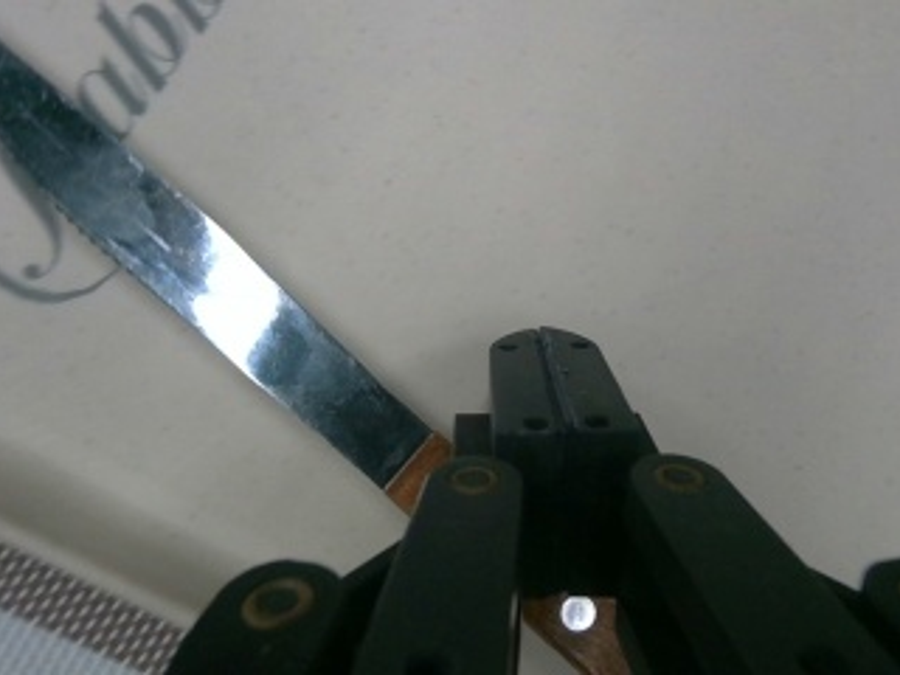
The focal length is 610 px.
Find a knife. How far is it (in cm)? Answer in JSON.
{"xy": [164, 240], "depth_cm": 10.8}
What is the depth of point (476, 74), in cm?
12.0
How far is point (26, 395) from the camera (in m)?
0.102
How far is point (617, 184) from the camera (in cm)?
12.3
